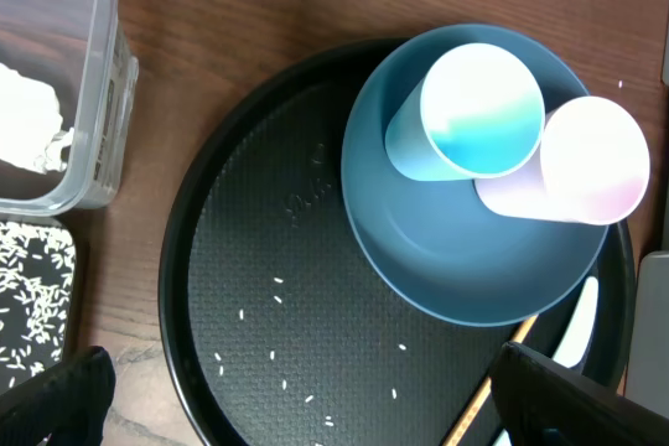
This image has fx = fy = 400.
Prompt: Laying a cloth over one half of the frame, left or right, which half leaves the white tissue uncovered?
Response: right

Prompt: Which sits closer to the frame's right border: the pink cup at pixel column 580, row 183 or the light-blue cup at pixel column 465, row 130?
Response: the pink cup

Prompt: Tap the pink cup at pixel column 580, row 183 on its side nearest the light-blue cup at pixel column 465, row 130. Does it scoot left or right as the camera sees it?
Response: right

Prompt: Would you be wrong to say the white tissue is in neither the centre nor the left of the picture?
Response: yes

